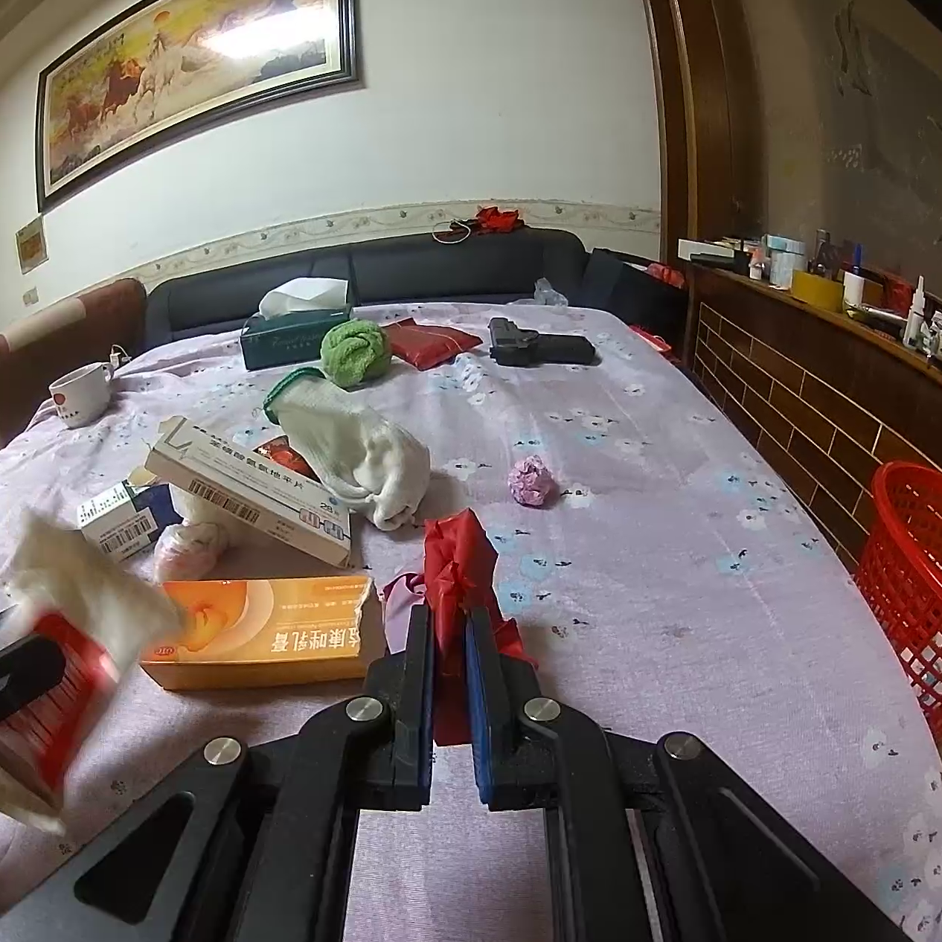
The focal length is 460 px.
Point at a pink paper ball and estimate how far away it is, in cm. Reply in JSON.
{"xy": [533, 480], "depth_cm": 25.5}
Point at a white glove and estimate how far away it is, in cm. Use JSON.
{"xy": [361, 449], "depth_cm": 23.6}
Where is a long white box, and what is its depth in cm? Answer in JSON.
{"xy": [250, 486], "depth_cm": 20.6}
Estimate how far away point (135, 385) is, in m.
0.526
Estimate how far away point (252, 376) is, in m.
0.512
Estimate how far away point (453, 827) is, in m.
0.121
